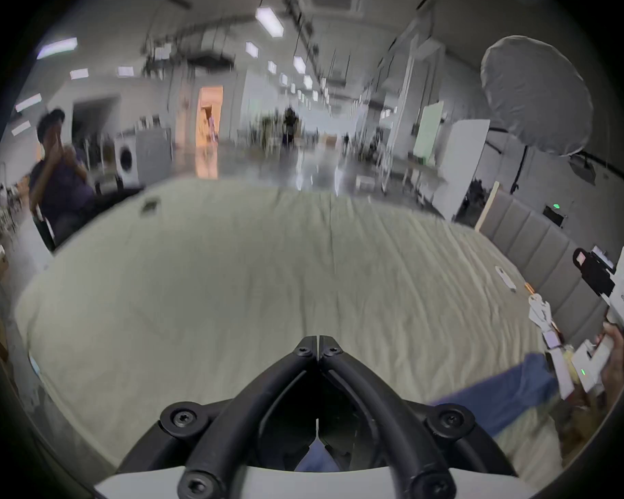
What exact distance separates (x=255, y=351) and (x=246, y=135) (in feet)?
21.840

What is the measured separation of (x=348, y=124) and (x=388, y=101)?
1.731 m

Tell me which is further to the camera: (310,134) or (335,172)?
(310,134)

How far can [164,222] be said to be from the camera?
0.492 m

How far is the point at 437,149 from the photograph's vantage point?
3070 millimetres

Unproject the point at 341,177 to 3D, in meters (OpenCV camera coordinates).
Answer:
(0.559, -1.360, 3.499)

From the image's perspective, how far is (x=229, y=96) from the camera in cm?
493.7

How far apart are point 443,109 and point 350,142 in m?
3.682

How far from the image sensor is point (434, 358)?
0.272m

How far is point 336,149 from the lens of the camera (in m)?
6.142

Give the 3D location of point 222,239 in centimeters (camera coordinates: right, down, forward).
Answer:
(-23.1, -2.6, 47.0)

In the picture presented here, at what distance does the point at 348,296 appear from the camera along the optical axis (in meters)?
0.376

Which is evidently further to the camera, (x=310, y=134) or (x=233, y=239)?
(x=310, y=134)

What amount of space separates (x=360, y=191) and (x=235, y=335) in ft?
9.707

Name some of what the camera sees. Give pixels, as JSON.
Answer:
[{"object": "blue strip", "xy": [493, 397]}]

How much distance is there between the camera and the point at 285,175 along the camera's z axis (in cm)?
306.8

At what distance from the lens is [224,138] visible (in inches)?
226.23
